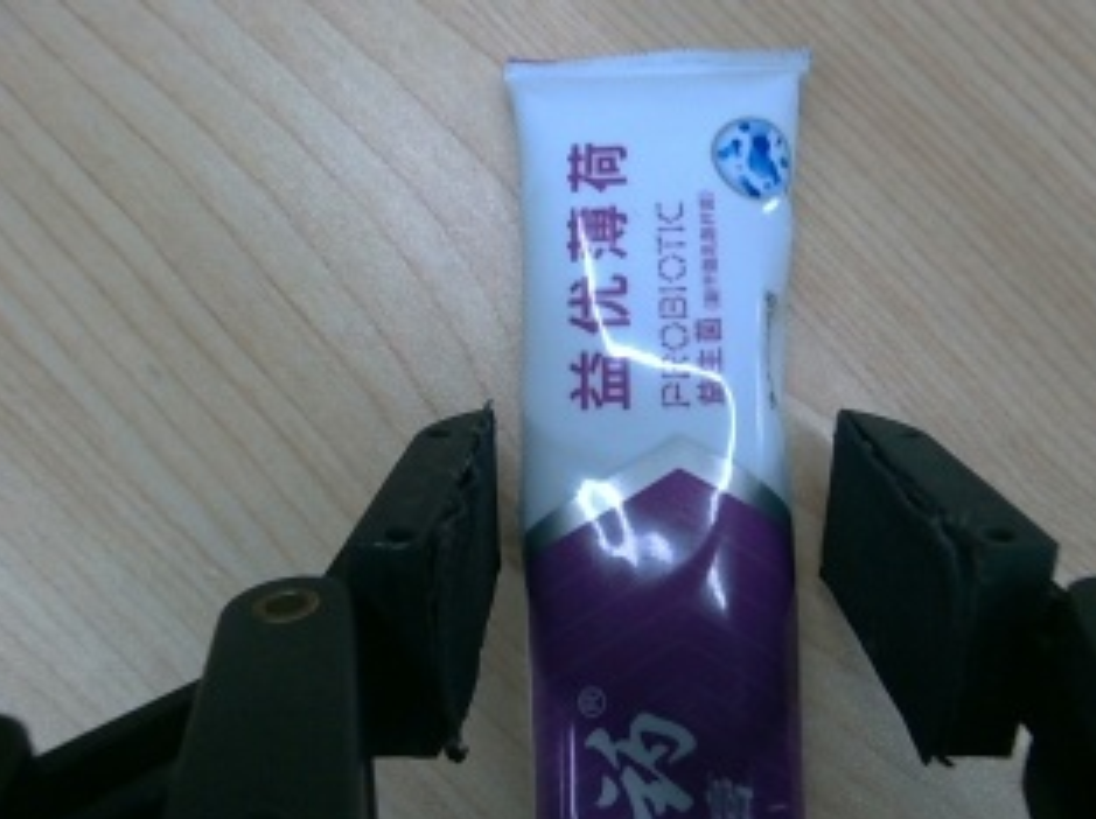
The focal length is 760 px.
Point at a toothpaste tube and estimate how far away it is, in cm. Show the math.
Location: (656, 131)
Edges: (526, 446), (782, 446)
Apparent size = 782 − 526 = 256 px
Actual size ≈ 3.3 cm
Depth = focal length × actual size / apparent size = 760 × 3.3 / 256 = 9.8 cm
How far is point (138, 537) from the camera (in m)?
0.114
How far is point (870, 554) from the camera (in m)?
0.084
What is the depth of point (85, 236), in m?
0.120
